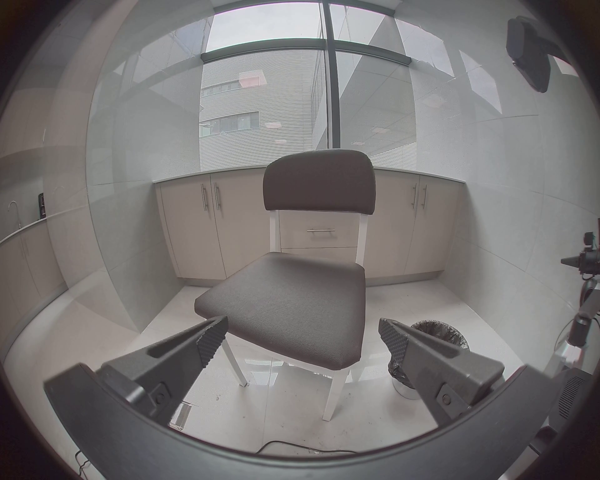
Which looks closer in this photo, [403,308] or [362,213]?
[362,213]

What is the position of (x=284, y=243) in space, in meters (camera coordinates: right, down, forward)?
(-0.087, 0.017, 0.920)

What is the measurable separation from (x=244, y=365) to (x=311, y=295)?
534mm

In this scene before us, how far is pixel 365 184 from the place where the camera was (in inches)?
17.87

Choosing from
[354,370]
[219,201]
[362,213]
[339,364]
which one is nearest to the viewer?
[339,364]

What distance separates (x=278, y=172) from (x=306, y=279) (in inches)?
14.67

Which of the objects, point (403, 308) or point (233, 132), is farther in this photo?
point (233, 132)

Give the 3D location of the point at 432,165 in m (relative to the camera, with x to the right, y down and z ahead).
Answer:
(1.134, -0.637, 1.067)

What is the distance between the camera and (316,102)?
1.059 m

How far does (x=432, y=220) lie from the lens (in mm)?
872

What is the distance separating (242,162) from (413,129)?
1.598 metres

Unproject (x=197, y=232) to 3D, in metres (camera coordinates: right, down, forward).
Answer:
(-0.617, -0.046, 0.885)

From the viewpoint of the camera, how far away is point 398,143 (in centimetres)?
118.9

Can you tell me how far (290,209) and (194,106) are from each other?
1.435m

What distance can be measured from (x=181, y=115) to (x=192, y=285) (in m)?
1.330

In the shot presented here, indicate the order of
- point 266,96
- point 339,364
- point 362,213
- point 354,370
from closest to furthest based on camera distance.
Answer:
point 339,364 → point 362,213 → point 354,370 → point 266,96

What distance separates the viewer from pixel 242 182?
0.796 m

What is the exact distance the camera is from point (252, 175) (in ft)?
2.579

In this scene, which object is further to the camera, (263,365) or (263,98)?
(263,98)

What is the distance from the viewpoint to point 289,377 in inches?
20.69

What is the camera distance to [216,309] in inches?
11.69

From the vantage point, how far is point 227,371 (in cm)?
52.8

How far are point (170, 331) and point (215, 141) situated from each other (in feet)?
4.749
